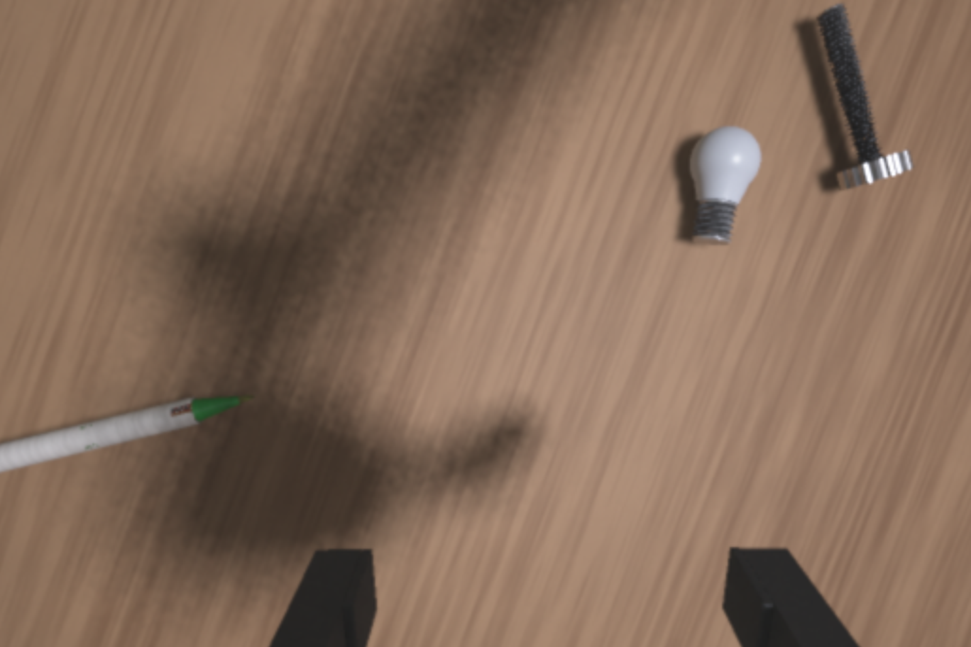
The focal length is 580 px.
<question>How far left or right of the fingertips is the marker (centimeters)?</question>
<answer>left 18.0cm</answer>
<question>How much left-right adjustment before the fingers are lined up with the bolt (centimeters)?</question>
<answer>right 14.4cm</answer>
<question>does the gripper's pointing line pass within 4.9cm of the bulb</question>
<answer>no</answer>
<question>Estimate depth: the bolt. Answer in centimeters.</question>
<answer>around 25.8cm</answer>
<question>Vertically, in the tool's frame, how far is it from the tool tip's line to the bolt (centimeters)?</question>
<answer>up 11.6cm</answer>
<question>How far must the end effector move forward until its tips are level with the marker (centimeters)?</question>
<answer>around 9.9cm</answer>
